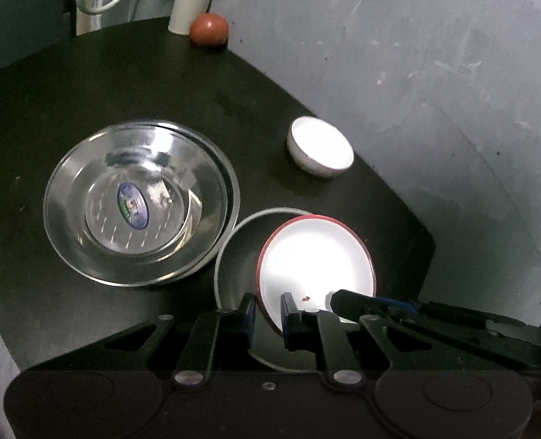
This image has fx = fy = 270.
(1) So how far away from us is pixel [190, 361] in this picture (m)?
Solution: I'd say 0.064 m.
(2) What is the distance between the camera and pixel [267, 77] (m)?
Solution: Somewhere near 0.419 m.
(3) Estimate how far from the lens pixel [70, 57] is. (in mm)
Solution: Maybe 286 mm.
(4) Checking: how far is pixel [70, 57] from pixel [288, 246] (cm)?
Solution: Straight line: 44.9 cm.
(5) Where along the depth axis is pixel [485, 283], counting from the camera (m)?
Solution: Roughly 0.337 m from the viewpoint.
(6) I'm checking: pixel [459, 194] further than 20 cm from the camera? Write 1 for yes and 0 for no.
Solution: 1
